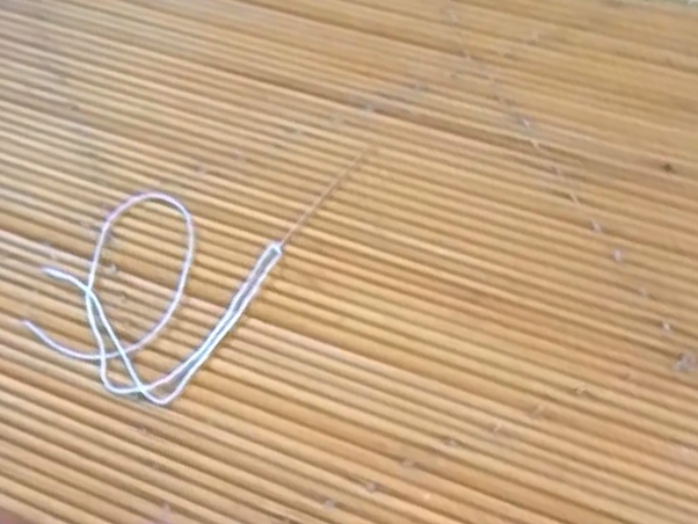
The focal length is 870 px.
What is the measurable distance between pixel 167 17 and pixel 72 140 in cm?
8.0

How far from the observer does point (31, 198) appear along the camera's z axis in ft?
1.128

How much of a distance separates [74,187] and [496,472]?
0.194 m

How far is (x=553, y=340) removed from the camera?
30.3 centimetres

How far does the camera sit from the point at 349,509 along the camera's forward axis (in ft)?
0.897

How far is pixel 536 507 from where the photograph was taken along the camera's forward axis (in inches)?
10.72

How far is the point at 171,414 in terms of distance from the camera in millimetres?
293

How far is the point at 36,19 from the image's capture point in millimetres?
398

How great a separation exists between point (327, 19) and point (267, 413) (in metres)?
0.189

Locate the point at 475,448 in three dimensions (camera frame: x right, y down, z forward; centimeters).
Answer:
(4.1, 6.0, 28.3)

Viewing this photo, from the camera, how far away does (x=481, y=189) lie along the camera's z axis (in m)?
0.339

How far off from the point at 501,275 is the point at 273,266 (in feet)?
0.272

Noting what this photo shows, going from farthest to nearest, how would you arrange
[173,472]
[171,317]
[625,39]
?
[625,39] → [171,317] → [173,472]

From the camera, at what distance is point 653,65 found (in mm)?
366

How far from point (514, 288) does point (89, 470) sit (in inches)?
6.22

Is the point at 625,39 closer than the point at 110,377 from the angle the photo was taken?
No

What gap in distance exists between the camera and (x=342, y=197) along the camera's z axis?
341 millimetres

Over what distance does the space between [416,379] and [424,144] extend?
104mm

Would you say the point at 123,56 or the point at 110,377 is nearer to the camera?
the point at 110,377

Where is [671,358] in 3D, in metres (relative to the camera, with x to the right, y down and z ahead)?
(0.107, 0.032, 0.296)

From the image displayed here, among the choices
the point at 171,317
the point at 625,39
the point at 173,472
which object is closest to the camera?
the point at 173,472

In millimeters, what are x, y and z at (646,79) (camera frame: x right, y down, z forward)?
(122, -75, 363)
